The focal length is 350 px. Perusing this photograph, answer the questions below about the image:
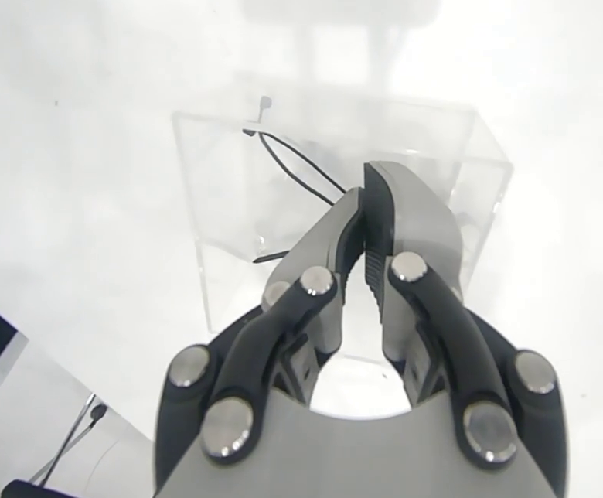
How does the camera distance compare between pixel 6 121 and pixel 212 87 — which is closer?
pixel 212 87

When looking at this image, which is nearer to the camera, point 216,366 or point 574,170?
point 216,366

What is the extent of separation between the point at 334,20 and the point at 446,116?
5.2 centimetres

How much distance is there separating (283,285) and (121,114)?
0.113 meters

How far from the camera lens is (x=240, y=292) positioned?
205 millimetres

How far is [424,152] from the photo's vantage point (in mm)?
124

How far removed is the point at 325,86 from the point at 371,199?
4.5 centimetres

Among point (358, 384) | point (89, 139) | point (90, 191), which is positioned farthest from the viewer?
point (358, 384)

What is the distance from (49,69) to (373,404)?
24.7 cm

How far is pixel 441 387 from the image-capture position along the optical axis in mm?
72

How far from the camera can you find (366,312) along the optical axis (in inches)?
7.44

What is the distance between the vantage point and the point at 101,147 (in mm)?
165

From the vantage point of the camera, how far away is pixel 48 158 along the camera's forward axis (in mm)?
177

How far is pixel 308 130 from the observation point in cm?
13.2

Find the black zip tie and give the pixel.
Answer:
[292,169]

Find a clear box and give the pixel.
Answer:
(486, 149)

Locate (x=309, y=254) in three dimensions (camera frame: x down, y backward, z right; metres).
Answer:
(0.001, -0.100, 0.003)

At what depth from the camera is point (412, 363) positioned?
0.089 meters

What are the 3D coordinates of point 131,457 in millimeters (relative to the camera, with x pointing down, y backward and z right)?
(1068, -2295, -864)
